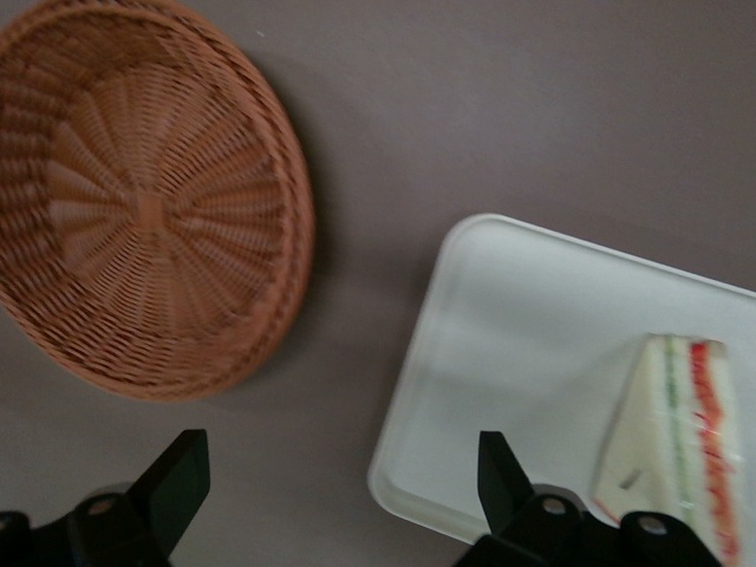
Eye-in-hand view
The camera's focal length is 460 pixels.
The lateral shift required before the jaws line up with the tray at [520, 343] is 119 millimeters right.
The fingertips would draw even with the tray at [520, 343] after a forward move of 183 millimeters.
